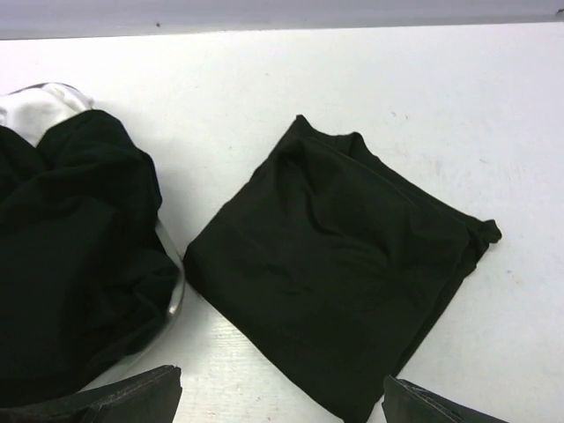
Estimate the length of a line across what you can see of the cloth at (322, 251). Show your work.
Actual size ~ 22.2 cm
Edges: (239, 190), (428, 329)
Apparent size = sqrt((428 - 239)**2 + (329 - 190)**2) = 235 px
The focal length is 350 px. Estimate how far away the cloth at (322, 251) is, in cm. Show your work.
Depth = focal length * actual size / apparent size = 350 * 22.2 / 235 = 33.1 cm
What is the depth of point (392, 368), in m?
0.289
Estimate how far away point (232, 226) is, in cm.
33.8
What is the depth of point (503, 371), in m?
0.301
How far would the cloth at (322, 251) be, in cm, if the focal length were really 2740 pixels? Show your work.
Depth = focal length * actual size / apparent size = 2740 * 22.2 / 235 = 258.8 cm
